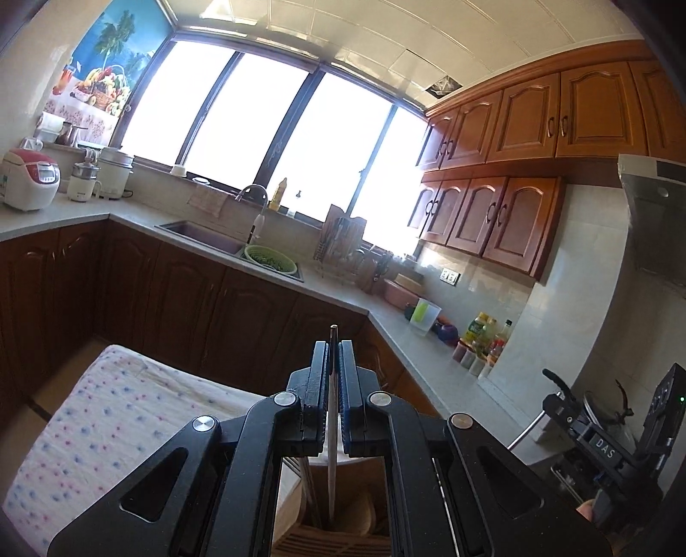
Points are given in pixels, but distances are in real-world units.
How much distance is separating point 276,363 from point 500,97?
6.082ft

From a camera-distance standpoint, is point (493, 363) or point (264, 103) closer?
point (493, 363)

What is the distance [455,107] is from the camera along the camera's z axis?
4.384 feet

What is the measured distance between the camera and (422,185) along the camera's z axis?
1.760 m

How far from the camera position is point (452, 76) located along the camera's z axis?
1126mm

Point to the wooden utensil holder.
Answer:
(339, 536)

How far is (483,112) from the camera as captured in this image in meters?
1.048

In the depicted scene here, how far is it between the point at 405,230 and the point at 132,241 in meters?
1.701

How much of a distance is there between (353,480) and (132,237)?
1.311 m

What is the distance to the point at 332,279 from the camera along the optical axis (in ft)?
5.345

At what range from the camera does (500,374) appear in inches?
31.00

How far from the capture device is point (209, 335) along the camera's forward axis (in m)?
1.202

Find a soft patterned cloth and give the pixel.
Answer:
[107,429]

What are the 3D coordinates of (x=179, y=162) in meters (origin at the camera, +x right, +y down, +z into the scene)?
(-1.095, -0.866, 1.566)

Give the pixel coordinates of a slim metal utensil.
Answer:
(331, 450)

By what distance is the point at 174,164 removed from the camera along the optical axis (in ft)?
4.985

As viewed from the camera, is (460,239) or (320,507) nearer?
(320,507)

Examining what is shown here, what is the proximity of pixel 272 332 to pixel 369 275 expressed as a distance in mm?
733

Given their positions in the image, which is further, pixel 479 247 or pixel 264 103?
pixel 264 103

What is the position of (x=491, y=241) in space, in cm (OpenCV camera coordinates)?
(70.5, -17.2, 99.0)
